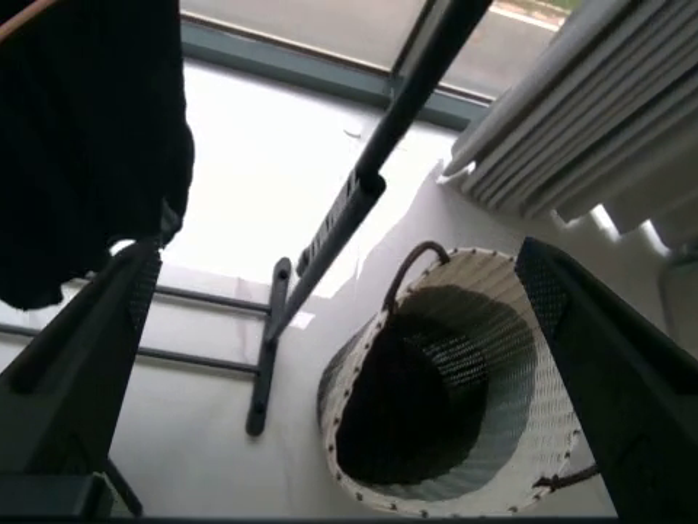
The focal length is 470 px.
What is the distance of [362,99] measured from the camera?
1.35m

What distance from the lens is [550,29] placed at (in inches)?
46.32

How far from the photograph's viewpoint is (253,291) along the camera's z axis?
110.4 cm

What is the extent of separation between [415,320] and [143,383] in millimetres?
604

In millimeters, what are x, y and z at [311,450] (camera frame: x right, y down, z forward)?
(-83, 414, 1036)

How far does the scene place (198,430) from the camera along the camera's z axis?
0.98 meters

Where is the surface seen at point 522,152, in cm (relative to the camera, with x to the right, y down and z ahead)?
(41.3, -26.4, 118.1)

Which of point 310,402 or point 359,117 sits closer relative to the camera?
point 310,402

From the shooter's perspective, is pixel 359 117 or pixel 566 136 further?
pixel 359 117

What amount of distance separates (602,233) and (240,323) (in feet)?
3.57

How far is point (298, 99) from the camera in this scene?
1306mm

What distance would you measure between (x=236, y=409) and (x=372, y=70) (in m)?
0.98

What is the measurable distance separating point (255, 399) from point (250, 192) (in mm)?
505

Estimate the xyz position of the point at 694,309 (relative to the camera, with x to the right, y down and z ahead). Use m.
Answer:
(0.938, 0.129, 1.386)

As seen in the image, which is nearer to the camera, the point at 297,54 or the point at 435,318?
the point at 435,318

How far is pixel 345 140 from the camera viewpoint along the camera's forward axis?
1310mm

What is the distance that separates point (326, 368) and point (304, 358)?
0.06 metres

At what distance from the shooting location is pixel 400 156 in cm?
135.3

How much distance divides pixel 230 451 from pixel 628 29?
43.75 inches

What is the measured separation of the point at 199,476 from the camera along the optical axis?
3.116 ft

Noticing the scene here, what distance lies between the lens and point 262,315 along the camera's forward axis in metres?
1.09
